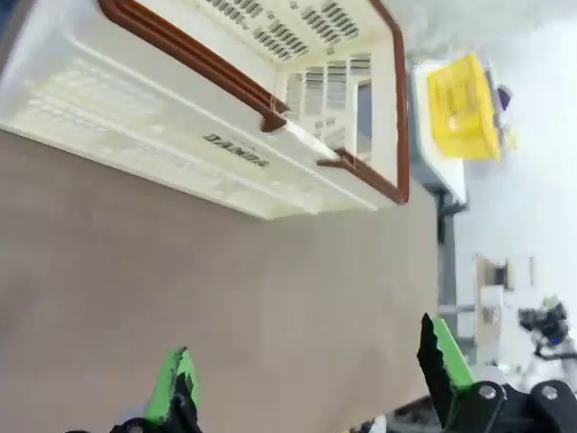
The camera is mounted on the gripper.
shallower of the surface at (549, 61) and the surface at (88, 195) - The surface at (88, 195).
the surface at (266, 208) compared to the surface at (563, 266), nearer - The surface at (266, 208).
distance between the surface at (88, 195) and the surface at (266, 208) - 0.22m.
the surface at (123, 46) distance from lens - 0.20m.
depth of the surface at (571, 90) - 3.71m.
point-to-point distance the surface at (430, 167)–the surface at (571, 90) - 3.82m.
distance from camera to the surface at (430, 167) - 1.30m.
the surface at (563, 266) to the surface at (549, 61) dist - 2.37m.
